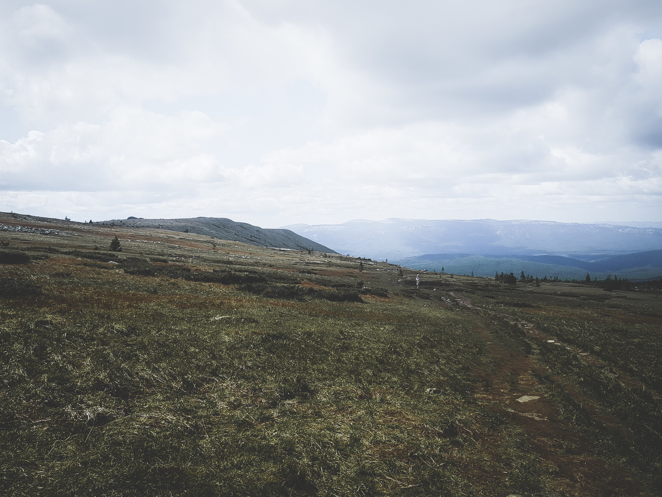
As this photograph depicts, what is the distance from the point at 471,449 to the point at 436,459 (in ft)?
4.73

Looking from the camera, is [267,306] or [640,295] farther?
[640,295]

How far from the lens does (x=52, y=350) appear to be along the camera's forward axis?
10.5 m

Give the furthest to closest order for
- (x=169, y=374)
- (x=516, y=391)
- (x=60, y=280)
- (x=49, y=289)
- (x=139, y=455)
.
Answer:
(x=60, y=280) > (x=49, y=289) > (x=516, y=391) > (x=169, y=374) > (x=139, y=455)

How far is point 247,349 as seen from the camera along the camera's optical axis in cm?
1418

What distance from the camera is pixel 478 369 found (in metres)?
16.8

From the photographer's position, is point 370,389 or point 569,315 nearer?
point 370,389

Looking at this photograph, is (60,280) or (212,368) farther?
(60,280)

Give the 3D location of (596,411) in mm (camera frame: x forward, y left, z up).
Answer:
(12141, -11155, -6851)

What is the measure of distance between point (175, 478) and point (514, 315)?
39.2m

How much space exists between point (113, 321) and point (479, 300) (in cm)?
5196

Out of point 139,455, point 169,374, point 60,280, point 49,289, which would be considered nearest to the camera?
point 139,455

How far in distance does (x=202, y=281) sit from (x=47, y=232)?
67.6 m

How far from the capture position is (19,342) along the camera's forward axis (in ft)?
34.7

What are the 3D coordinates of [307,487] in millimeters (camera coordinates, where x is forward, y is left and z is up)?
(6422, 521, -5312)

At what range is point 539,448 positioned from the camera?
9008 mm

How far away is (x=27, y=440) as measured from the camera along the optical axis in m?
6.49

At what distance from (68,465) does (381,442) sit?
7525mm

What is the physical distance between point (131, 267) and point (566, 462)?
4025cm

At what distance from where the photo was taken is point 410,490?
265 inches

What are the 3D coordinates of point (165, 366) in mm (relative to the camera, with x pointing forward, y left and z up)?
(11078, 6363, -4504)

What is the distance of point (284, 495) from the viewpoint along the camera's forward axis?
20.0 ft

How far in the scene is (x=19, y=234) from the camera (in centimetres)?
6303
